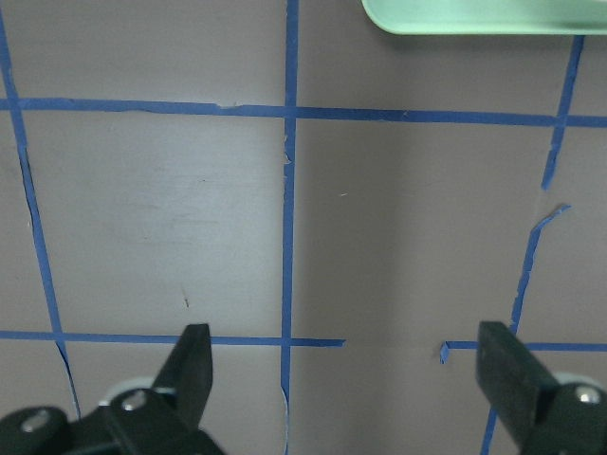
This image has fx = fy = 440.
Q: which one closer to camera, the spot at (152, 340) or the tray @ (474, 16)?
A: Of the spot at (152, 340) and the tray @ (474, 16), nearest the camera position is the tray @ (474, 16).
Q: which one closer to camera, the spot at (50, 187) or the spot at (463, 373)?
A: Of the spot at (50, 187) and the spot at (463, 373), nearest the camera position is the spot at (50, 187).
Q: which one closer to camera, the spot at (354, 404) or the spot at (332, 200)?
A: Of the spot at (354, 404) and the spot at (332, 200), nearest the camera position is the spot at (332, 200).
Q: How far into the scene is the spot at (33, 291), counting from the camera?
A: The distance between the camera and the spot at (33, 291) comes out to 438 mm.
